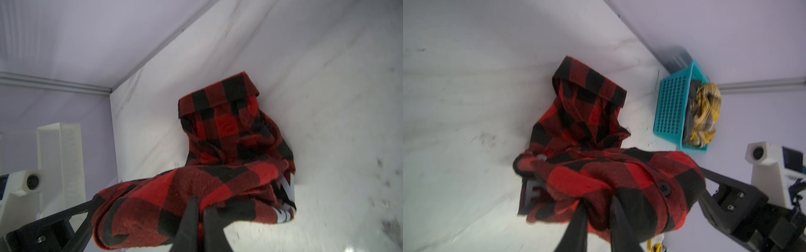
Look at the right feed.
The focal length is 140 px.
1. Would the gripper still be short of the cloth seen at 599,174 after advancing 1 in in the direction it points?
no
